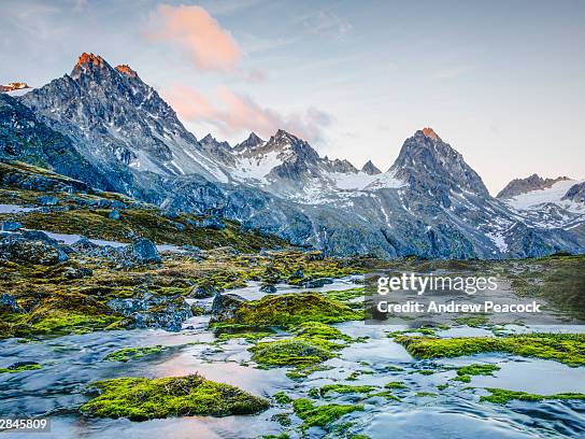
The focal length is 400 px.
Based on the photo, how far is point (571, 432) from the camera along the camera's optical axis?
49.2 ft

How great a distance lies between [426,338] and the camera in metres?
31.5

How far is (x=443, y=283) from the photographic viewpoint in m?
78.7

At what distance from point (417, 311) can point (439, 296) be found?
53.3 ft

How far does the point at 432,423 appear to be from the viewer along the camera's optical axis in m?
15.7

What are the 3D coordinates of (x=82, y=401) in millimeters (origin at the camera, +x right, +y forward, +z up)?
(-9973, 19428, -8671)

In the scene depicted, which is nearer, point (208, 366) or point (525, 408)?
point (525, 408)

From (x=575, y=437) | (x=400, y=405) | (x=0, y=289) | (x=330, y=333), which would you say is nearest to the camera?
(x=575, y=437)

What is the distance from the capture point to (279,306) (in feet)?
139

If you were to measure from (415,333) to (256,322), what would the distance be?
14.9 meters

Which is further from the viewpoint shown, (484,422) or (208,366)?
(208,366)

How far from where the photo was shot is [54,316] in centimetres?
3773

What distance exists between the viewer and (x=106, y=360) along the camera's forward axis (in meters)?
26.5

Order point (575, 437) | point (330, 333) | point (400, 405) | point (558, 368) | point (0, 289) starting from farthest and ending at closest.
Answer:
point (0, 289), point (330, 333), point (558, 368), point (400, 405), point (575, 437)

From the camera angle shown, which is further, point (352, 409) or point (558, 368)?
point (558, 368)

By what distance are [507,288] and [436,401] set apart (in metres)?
57.7

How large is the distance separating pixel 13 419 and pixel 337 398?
14161 millimetres

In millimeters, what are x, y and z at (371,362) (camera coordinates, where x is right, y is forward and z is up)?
(5136, 25873, -9243)

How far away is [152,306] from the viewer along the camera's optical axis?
44.8 meters

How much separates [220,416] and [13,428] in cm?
820

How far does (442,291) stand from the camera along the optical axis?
69.5 meters

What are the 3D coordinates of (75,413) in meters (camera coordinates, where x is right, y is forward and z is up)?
(-9.51, 17.99, -8.55)

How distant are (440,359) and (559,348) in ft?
30.0
